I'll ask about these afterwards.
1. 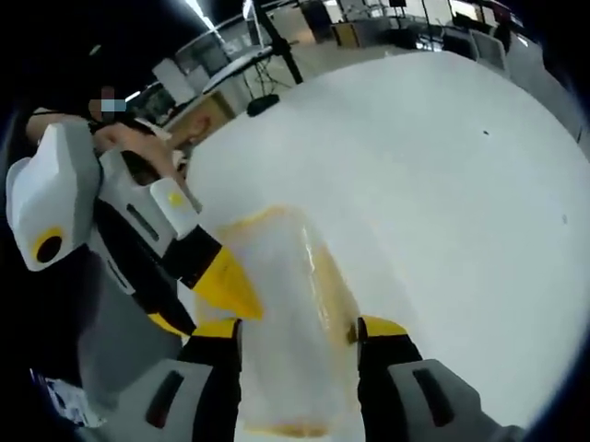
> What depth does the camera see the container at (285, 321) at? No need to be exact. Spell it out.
one hundred eighty-six millimetres
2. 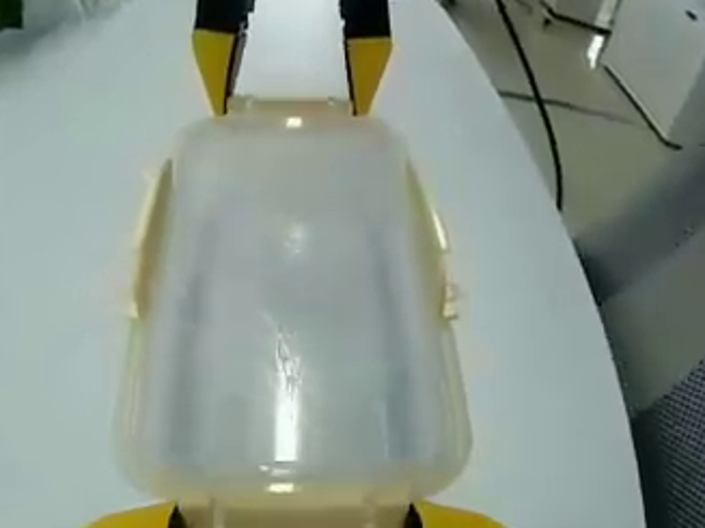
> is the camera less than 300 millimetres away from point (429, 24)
no
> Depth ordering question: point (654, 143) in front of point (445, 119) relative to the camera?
no
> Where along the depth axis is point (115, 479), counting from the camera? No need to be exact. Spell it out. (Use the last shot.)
one hundred sixty-eight millimetres
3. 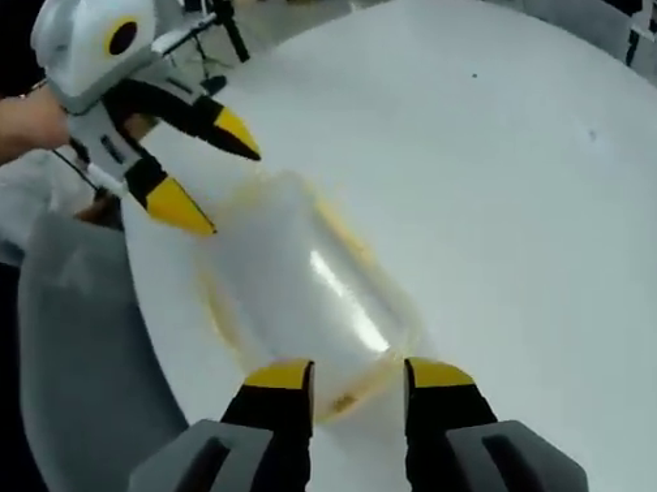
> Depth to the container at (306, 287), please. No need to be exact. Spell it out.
two hundred forty-nine millimetres
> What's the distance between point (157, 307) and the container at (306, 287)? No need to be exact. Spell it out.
one hundred ninety-six millimetres
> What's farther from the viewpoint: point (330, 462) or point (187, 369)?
point (187, 369)
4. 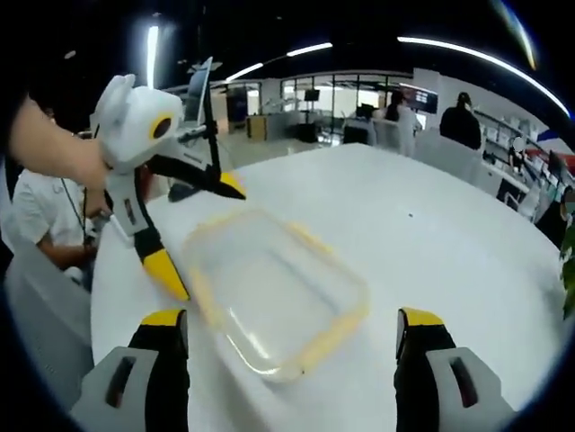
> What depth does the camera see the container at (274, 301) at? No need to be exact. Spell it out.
two hundred one millimetres
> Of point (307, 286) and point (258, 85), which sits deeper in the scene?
point (258, 85)
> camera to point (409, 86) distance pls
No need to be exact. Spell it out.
one thousand nine hundred thirty-four millimetres
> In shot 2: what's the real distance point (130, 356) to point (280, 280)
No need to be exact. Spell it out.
eighty-three millimetres
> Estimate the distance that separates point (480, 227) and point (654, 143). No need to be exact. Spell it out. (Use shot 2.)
two thousand three hundred thirty-one millimetres
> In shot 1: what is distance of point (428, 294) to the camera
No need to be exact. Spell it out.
one hundred forty-four millimetres
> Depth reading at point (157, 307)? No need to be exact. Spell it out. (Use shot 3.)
two hundred eighty-three millimetres
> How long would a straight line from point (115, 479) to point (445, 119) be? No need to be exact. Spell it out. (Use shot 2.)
three hundred forty-two millimetres
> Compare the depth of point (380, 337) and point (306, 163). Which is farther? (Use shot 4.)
point (306, 163)
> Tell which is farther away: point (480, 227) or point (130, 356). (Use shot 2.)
point (480, 227)
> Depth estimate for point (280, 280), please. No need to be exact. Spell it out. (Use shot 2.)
two hundred twenty-four millimetres
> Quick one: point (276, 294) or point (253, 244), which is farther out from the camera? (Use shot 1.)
point (253, 244)
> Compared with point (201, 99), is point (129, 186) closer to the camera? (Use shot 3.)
yes
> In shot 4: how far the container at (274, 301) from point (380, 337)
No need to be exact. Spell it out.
one hundred twenty-four millimetres
